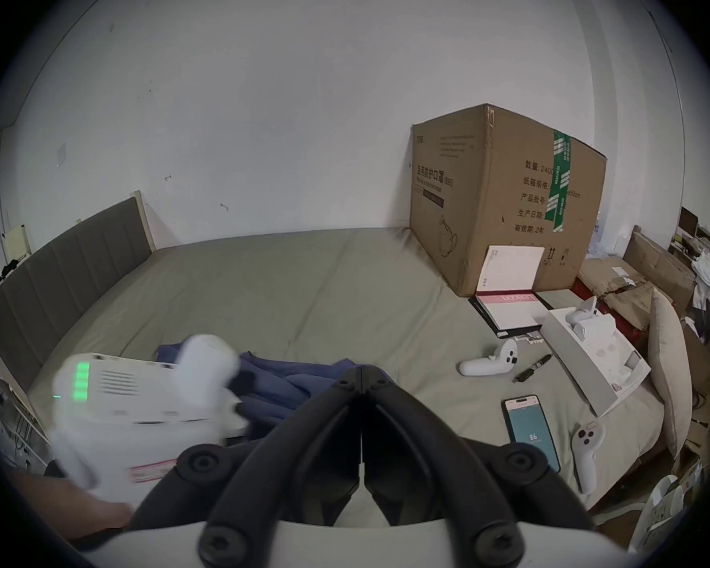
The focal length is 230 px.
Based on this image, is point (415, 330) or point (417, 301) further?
point (417, 301)

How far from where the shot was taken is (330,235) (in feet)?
3.293

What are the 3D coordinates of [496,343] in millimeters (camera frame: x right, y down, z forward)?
(313, 134, 435)

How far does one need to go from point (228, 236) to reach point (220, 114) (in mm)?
628

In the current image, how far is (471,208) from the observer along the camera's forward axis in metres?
0.490

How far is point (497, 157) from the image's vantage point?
390mm

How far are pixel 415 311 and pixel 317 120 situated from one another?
88.2 cm

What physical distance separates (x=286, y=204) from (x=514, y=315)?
3.332 ft

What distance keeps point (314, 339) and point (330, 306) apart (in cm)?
11.9

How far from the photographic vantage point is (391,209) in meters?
1.056

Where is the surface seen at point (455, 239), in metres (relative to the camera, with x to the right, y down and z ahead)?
(0.284, -0.124, 0.594)

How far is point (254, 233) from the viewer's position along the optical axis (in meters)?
1.073

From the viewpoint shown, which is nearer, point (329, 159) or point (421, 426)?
point (421, 426)

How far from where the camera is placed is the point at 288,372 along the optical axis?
15.03 inches

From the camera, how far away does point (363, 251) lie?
33.36 inches

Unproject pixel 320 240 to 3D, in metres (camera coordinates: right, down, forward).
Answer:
(-0.147, -0.184, 0.947)

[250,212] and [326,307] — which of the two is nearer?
[326,307]

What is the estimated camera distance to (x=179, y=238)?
104.3 cm

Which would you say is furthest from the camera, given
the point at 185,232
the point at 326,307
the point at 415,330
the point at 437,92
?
the point at 185,232

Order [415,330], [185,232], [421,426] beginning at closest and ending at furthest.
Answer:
1. [421,426]
2. [415,330]
3. [185,232]

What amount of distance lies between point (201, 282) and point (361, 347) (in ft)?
2.004

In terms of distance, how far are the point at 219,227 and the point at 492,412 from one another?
4.278 feet

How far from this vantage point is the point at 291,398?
31.3 cm
